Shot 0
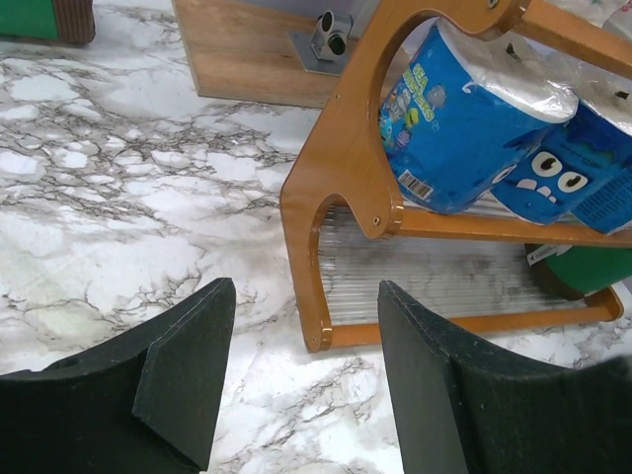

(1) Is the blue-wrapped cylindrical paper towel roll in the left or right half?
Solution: Right.
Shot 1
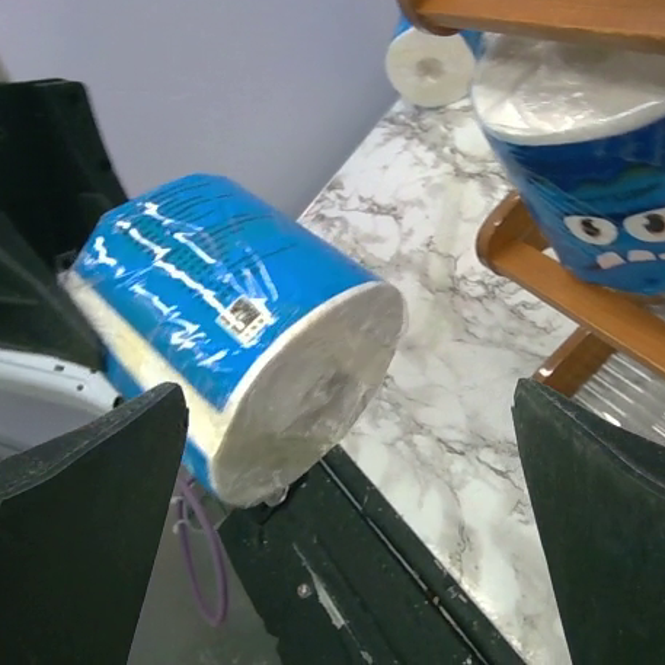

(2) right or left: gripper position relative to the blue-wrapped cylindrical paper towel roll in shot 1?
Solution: Left.
